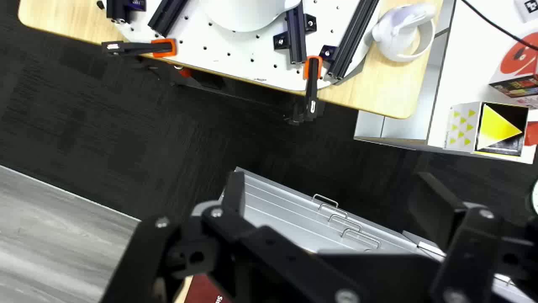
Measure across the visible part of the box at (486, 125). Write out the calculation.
True size ≈ 11.9 cm
Endpoints: (483, 153), (489, 102)
Apparent size = √((489 - 483)² + (153 - 102)²) = 51 px
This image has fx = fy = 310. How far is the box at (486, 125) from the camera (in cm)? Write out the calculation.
Distance = focal length × true size / apparent size = 310 × 11.9 / 51 = 72.3 cm
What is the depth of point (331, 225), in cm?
89.5
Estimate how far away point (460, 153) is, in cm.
86.3
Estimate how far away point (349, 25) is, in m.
0.509
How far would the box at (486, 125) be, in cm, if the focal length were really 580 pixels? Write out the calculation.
Distance = focal length × true size / apparent size = 580 × 11.9 / 51 = 135.3 cm
